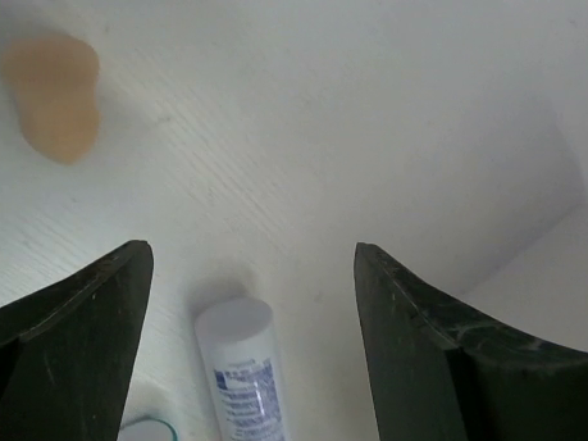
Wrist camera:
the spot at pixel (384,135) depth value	0.32 meters
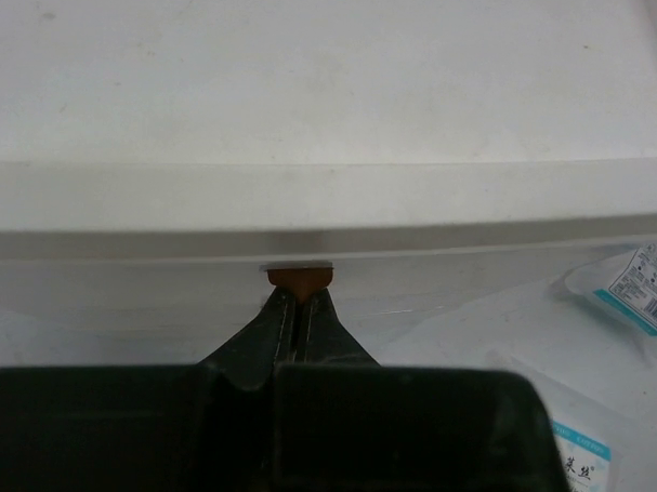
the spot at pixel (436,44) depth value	0.12 meters
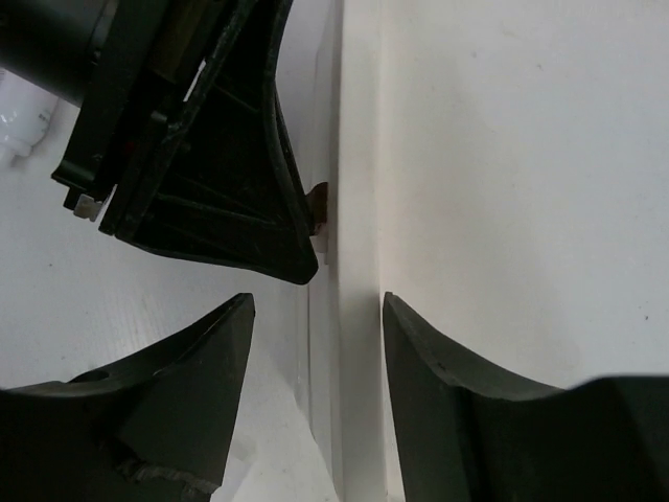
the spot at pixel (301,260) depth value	0.17 meters
